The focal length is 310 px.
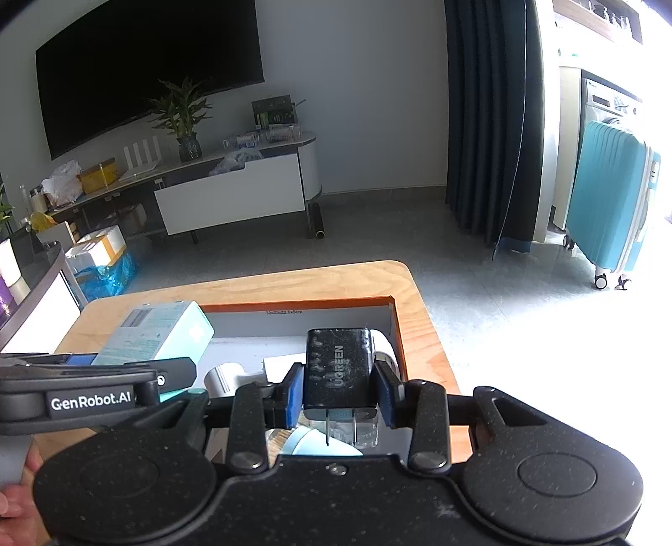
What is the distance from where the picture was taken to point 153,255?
1360 mm

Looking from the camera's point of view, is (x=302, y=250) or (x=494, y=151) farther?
(x=302, y=250)

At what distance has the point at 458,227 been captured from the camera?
1274 millimetres

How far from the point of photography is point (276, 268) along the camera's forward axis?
3.744 feet

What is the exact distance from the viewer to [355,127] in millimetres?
1300

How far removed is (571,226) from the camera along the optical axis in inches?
40.90

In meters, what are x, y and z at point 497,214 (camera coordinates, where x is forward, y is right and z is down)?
(1.025, 0.586, -0.296)

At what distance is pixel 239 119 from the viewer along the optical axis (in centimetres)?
122.2

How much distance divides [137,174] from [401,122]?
4.119ft

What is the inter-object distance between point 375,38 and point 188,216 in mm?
1111

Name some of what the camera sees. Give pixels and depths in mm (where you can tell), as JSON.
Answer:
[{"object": "box", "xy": [294, 305], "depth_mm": 303}, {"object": "teal suitcase", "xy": [609, 202]}, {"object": "white TV stand", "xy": [235, 193], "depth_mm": 1043}, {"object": "black charger plug", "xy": [339, 370], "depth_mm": 123}]

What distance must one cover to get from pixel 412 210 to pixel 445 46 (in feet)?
2.760

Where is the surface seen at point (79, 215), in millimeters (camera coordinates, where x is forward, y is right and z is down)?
(1090, -1257, -382)

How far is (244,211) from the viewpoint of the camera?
1089mm

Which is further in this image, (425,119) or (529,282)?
(425,119)

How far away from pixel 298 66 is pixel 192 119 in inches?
20.27

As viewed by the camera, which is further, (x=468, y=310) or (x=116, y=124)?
(x=116, y=124)

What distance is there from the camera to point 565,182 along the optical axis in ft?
3.526
